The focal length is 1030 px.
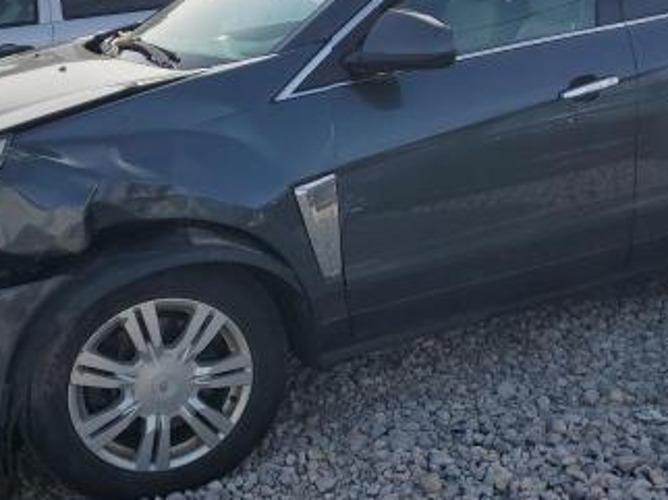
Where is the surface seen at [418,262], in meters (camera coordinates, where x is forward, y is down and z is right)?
(3.47, 0.04, 0.28)

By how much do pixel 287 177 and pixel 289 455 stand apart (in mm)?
955

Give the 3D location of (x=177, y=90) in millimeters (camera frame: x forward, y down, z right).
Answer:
(3205, -494, -483)

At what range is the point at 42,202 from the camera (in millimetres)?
2962

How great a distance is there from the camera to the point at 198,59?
3551 millimetres

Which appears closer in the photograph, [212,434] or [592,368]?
[212,434]

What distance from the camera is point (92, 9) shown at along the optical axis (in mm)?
6015

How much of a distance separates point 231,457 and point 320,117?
112 cm

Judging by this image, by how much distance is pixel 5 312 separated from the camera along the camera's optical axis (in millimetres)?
2957

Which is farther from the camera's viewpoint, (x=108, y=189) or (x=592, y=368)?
(x=592, y=368)

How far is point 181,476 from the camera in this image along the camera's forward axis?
128 inches

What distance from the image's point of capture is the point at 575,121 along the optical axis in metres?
3.60

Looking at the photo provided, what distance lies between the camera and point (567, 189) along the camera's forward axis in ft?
12.0

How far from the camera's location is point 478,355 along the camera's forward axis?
4113mm

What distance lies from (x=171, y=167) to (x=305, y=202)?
437mm

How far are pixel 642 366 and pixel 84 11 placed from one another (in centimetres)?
380

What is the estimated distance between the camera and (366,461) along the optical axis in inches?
136

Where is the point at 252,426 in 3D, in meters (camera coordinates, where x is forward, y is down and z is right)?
(3.34, 0.56, -0.26)

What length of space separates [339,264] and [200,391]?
59cm

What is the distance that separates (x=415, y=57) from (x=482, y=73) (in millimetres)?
352
